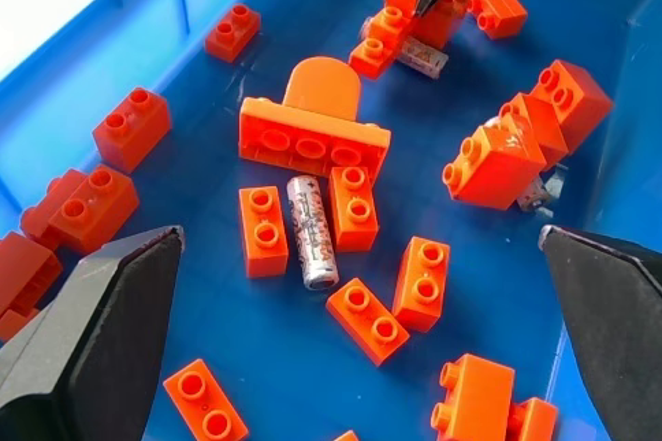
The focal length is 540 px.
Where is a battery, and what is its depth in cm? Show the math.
Pixel: (302, 189)
Opposite edges: (301, 175), (323, 288)
Size in pixels = sqrt((323 - 301)^2 + (288 - 175)^2) = 115 px
True size: about 4.5 cm
Distance = focal length * true size / size in pixels = 540 * 4.5 / 115 = 21.1 cm
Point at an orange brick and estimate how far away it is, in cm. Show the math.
Pixel: (218, 427)
Opposite edges: (186, 422), (226, 396)
Size in pixels = sqrt((226 - 186)^2 + (422 - 396)^2) = 48 px
True size: about 1.4 cm
Distance = focal length * true size / size in pixels = 540 * 1.4 / 48 = 15.8 cm
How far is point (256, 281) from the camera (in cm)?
20.3
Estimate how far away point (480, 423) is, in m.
0.171
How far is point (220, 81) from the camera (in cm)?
25.0
